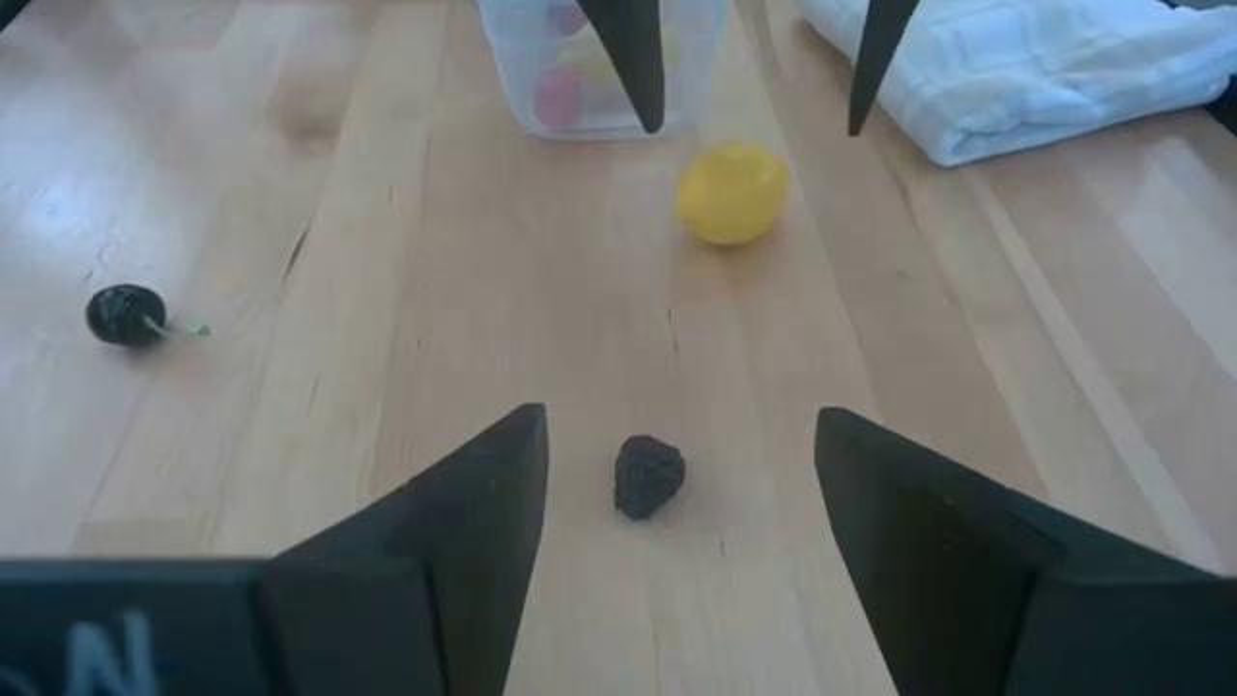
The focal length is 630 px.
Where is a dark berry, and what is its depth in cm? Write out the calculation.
Location: (650, 466)
Edges: (628, 514), (663, 443)
Size in pixels = sqrt((663 - 628)**2 + (514 - 443)**2) = 79 px
True size ~ 2.6 cm
Depth = focal length * true size / size in pixels = 630 * 2.6 / 79 = 20.7 cm
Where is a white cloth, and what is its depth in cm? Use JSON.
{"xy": [1019, 74], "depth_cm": 30.2}
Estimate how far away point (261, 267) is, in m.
0.278
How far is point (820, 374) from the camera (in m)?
0.245
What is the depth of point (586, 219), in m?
0.295
